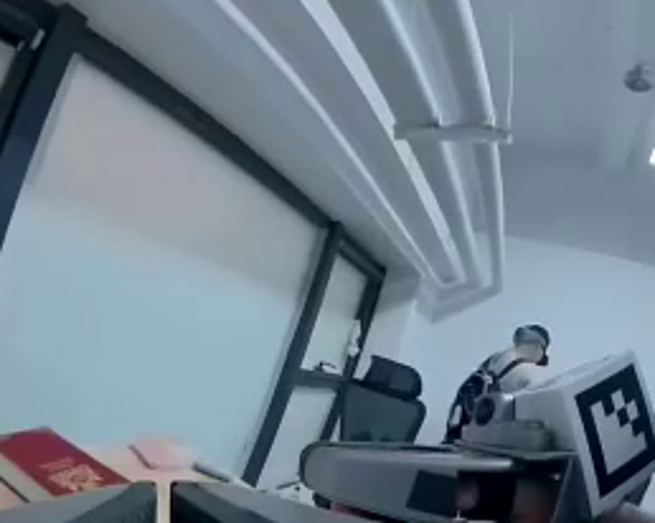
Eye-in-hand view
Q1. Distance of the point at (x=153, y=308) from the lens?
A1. 1.25 m

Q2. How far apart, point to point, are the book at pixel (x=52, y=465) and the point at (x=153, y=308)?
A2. 0.81 m

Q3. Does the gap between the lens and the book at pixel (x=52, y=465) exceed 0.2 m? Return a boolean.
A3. true

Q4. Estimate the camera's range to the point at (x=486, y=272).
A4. 3.31 m

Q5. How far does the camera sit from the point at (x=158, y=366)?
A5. 1.30 m

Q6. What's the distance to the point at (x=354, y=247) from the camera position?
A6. 2.48 m

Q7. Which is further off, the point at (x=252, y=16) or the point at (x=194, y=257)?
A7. the point at (x=194, y=257)

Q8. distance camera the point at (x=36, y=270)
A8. 0.84 m

